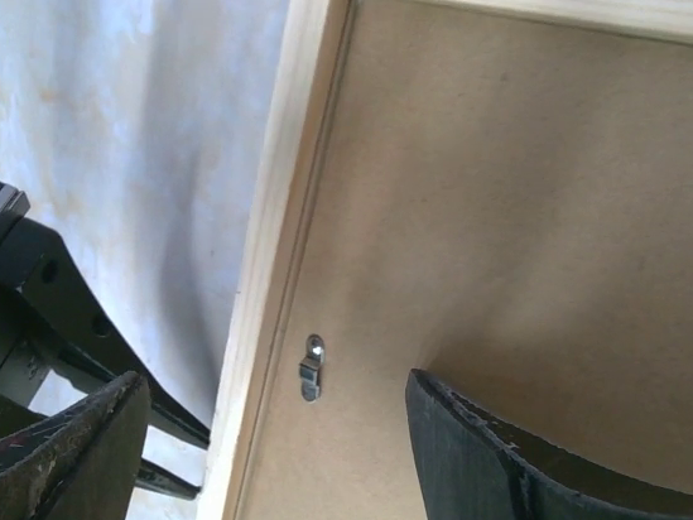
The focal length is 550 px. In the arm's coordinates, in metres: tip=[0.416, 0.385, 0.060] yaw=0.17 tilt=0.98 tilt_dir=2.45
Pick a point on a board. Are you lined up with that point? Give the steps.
Board: at (538, 226)
Going straight down, the gripper lands at: (345, 359)
Error right in the picture ~ 0.056 m
Error up in the picture ~ 0.043 m
Picture right, in the arm's axes = (cos(yaw), sin(yaw)) = (cos(0.17), sin(0.17)) = (0.986, 0.169)
Picture up, in the arm's axes = (-sin(yaw), cos(yaw)) = (-0.169, 0.986)
Move = error right * picture right + error up * picture up = 0.056 * (0.986, 0.169) + 0.043 * (-0.169, 0.986) = (0.048, 0.052) m
Target = tip + move = (0.416, 0.385) + (0.048, 0.052) = (0.464, 0.437) m
Length of the move = sqrt(0.048**2 + 0.052**2) = 0.071 m
Lined up (within 0.02 m)? 0.071 >= 0.02, so no
